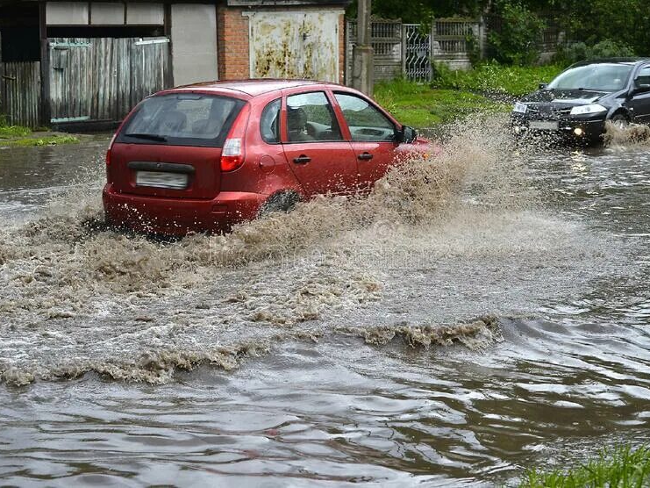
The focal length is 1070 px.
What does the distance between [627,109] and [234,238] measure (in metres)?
12.9

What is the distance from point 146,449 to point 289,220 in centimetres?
471

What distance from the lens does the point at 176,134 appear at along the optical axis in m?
9.43

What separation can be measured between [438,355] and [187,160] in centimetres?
351

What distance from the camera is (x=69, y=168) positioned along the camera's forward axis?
16.5 m

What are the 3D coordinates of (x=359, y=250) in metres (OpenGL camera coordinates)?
(0.31, -0.06, -9.62)

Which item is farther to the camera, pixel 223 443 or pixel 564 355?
pixel 564 355

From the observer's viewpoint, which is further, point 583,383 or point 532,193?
point 532,193

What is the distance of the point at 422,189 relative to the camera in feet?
36.3

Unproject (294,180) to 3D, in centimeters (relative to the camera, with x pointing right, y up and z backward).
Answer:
(-28, 58, -972)

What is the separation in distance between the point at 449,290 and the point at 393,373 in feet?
7.15

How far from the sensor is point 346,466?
190 inches

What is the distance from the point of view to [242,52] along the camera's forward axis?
24404 mm

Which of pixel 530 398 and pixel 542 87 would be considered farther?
pixel 542 87

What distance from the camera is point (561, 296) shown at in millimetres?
8206

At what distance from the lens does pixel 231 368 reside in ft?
20.7

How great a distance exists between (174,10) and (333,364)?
18303mm

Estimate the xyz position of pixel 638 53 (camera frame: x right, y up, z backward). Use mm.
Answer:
(10032, 6084, -34181)

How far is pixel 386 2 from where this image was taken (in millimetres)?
35986

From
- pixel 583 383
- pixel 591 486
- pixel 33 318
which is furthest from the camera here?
pixel 33 318

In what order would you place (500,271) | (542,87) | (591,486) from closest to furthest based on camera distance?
(591,486), (500,271), (542,87)

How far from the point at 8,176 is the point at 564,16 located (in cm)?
2563

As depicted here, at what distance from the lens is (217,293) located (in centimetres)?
815
